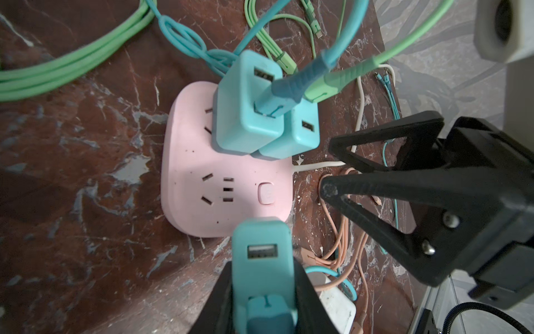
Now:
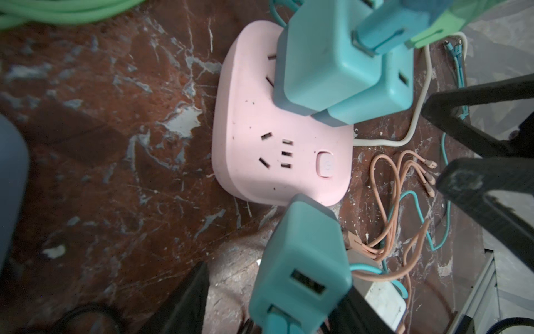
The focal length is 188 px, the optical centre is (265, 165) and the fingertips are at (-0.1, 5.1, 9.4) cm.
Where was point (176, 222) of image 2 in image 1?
[126, 265]
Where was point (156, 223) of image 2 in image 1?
[105, 269]
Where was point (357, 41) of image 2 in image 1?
[257, 110]
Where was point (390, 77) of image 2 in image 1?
[295, 127]
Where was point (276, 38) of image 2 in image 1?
[212, 95]
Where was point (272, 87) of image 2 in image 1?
[210, 135]
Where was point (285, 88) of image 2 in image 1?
[217, 139]
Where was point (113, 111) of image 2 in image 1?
[59, 169]
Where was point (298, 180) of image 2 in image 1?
[241, 211]
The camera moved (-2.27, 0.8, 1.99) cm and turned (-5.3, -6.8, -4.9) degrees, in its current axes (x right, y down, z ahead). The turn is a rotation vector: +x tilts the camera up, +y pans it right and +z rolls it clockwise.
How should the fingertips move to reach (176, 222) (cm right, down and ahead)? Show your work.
Match in image 1: (126, 265)
Lens distortion: small
Corrected for the turn = (126, 265) rotated by (5.3, 6.8, 4.9) degrees = (156, 227)
Parallax in x = 156 − 176 = -20 px
Pixels from centre = 156 − 265 = -109 px
Depth = (focal length × move right − pixels from centre × move ahead) ÷ parallax = (188 × (-2.27) − (-109) × 1.99) ÷ (-20) = (-426.76 − (-216.91)) ÷ (-20) = -209.85 ÷ (-20) = 10.5 cm
Right of the camera ≈ -5.0 cm
Down from the camera ≈ 3.0 cm
From the fingertips = (right, down, depth) − fingertips = (-5.0, 3.0, 10.5) − (-0.1, 5.1, 9.4) = (-4.9, -2.1, 1.1) cm
Between the fingers? no
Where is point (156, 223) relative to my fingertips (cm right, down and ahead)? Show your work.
Match in image 1: (105, 269)
Lens distortion: small
Corrected for the turn = (105, 269) rotated by (5.3, 6.8, 4.9) degrees = (139, 228)
Parallax in x = 139 − 156 = -17 px
Pixels from centre = 139 − 265 = -126 px
Depth = (focal length × move right − pixels from centre × move ahead) ÷ parallax = (188 × (-2.27) − (-126) × 1.99) ÷ (-17) = (-426.76 − (-250.74)) ÷ (-17) = -176.02 ÷ (-17) = 10.4 cm
Right of the camera ≈ -6.1 cm
Down from the camera ≈ 3.0 cm
From the fingertips = (right, down, depth) − fingertips = (-6.1, 3.0, 10.4) − (-0.1, 5.1, 9.4) = (-6.0, -2.1, 1.0) cm
Between the fingers? no
